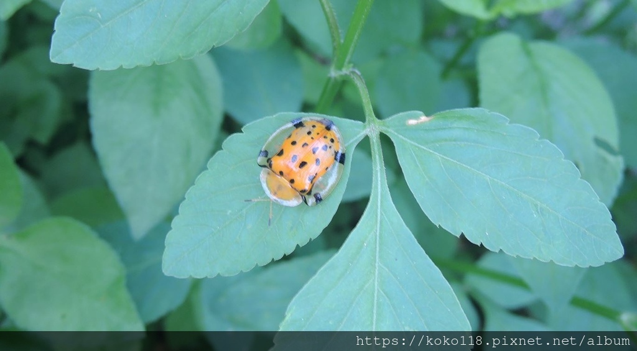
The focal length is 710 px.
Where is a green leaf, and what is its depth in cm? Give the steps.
Location: (502, 187)
Opposite edges: (386, 122), (623, 253)
Apparent size = sqrt((623 - 386)^2 + (253 - 122)^2) = 271 px
Actual size ≈ 3.3 cm
Depth = focal length * actual size / apparent size = 710 * 3.3 / 271 = 8.6 cm
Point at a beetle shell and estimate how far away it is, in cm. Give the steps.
Location: (302, 161)
Opposite edges: (272, 199), (333, 122)
Apparent size = sqrt((333 - 272)^2 + (199 - 122)^2) = 98 px
Actual size ≈ 1.3 cm
Depth = focal length * actual size / apparent size = 710 * 1.3 / 98 = 9.4 cm
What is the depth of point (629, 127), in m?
0.14
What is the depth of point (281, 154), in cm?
9.4
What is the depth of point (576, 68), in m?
0.12
